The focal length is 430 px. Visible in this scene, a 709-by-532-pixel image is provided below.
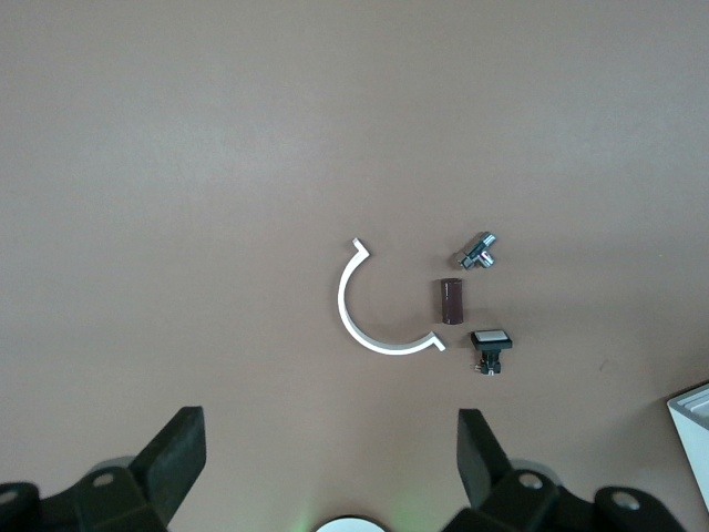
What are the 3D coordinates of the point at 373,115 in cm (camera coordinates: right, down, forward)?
(2.1, -20.8, 57.4)

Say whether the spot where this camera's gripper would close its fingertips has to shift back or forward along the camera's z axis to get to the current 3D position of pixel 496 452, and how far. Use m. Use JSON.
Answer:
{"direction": "back", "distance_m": 0.044}

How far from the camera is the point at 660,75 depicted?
0.563 meters

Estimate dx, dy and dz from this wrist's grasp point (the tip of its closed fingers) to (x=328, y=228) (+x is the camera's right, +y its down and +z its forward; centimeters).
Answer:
(-3.1, -12.1, 43.7)

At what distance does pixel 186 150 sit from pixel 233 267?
172mm

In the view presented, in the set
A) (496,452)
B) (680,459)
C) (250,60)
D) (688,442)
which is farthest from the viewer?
(680,459)

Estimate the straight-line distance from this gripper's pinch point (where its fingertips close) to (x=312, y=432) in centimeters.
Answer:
53.0

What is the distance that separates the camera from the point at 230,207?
59.7 centimetres

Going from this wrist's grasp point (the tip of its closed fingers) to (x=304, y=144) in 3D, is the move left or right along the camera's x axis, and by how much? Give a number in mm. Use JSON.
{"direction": "left", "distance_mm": 63}

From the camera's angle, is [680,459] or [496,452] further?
[680,459]

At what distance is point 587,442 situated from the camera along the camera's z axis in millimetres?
658

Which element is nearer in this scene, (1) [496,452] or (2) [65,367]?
(1) [496,452]

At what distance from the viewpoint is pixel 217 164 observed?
0.587 meters

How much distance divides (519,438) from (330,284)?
375 millimetres

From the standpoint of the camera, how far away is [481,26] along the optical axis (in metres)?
0.554

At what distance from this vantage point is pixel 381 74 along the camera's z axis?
565 millimetres

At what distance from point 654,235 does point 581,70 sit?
25.1 cm

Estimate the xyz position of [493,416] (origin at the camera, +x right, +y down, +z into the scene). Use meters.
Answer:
(0.206, 0.221, 0.651)

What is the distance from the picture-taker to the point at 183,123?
1.894 ft

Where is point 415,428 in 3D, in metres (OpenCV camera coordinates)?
(0.089, 0.241, 0.655)

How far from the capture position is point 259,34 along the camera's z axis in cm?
55.7

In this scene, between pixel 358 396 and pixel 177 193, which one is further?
pixel 358 396

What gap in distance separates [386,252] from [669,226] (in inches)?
15.76

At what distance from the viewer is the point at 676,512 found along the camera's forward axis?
67.9cm

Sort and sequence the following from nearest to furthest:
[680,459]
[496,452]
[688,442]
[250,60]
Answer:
1. [496,452]
2. [250,60]
3. [688,442]
4. [680,459]

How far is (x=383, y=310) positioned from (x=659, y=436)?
0.472 meters

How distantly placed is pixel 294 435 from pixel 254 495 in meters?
0.126
